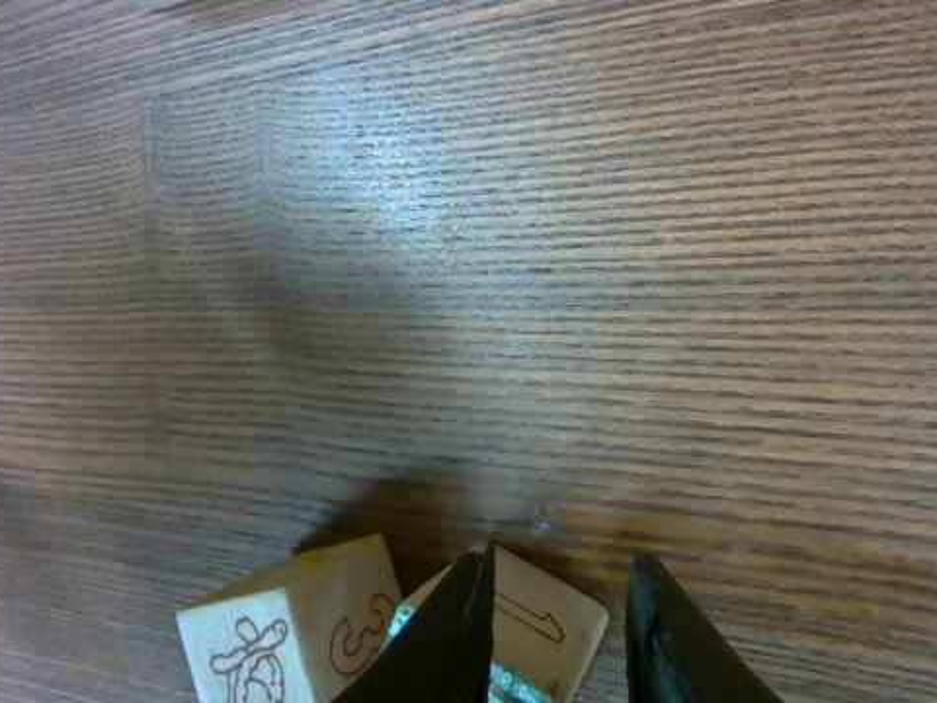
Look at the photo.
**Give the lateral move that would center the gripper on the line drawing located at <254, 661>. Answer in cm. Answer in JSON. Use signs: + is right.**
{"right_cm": -5.5}

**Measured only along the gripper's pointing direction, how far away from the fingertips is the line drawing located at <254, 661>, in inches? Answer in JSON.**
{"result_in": 0.3}

